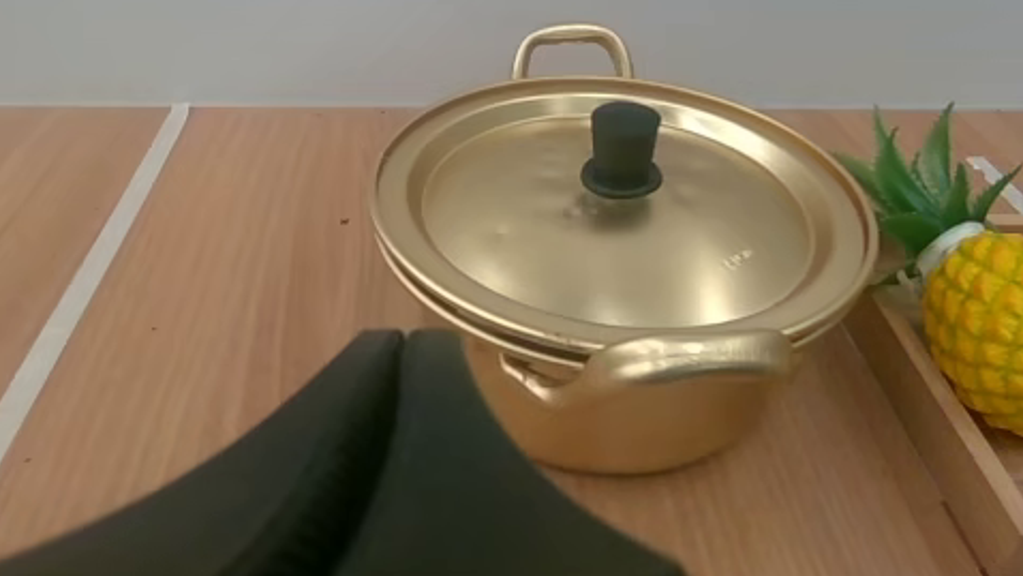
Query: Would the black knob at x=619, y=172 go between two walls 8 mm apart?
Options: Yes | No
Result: No
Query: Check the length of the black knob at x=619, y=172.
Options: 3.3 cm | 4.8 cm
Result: 3.3 cm
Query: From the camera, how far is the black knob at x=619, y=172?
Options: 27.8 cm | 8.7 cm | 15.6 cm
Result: 27.8 cm
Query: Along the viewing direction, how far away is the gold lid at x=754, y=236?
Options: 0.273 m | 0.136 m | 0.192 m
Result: 0.273 m
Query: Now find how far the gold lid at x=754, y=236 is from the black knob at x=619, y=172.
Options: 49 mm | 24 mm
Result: 49 mm
